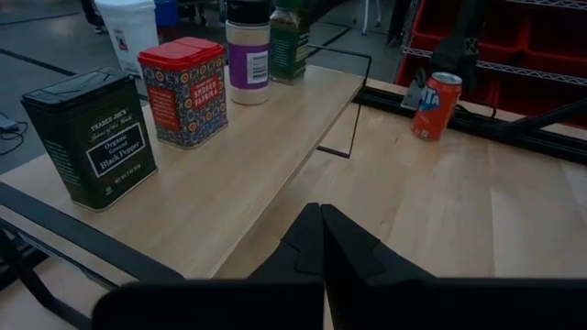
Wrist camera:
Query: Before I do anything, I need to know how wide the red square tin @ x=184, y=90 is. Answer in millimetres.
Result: 68 mm.
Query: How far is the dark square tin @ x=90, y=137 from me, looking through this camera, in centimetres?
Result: 18.2 cm.
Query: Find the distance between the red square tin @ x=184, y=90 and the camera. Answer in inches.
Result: 9.5 in.
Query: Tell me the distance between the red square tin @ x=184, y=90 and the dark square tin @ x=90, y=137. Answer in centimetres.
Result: 8.2 cm.
